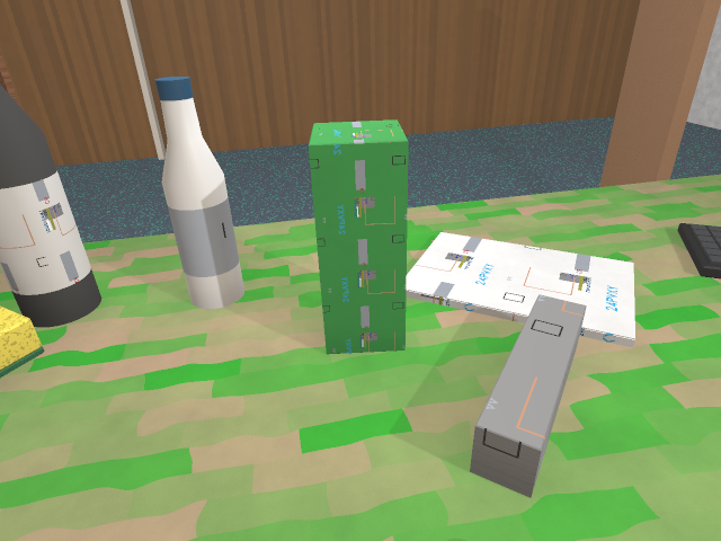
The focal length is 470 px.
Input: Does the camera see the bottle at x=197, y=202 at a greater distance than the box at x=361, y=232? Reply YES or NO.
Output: YES
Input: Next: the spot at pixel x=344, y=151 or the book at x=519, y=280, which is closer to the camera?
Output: spot at pixel x=344, y=151
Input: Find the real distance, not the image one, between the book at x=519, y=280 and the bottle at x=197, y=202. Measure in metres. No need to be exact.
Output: 0.35
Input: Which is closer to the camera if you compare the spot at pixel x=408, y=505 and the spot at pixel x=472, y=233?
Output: spot at pixel x=408, y=505
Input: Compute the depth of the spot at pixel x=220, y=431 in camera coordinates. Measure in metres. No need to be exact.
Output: 0.36
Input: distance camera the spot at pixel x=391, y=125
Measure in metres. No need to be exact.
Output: 0.39
